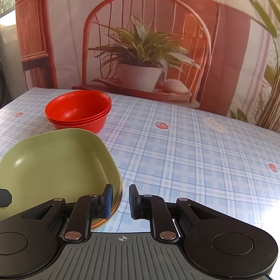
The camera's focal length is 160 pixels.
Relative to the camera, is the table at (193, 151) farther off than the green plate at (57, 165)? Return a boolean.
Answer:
True
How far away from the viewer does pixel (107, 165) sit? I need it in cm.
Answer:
16.5
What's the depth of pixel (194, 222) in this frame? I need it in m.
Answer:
0.062
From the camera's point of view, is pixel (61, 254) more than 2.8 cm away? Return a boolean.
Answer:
True
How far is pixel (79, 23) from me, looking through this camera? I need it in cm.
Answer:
39.8
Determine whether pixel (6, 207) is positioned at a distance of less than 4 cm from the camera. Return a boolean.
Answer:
False
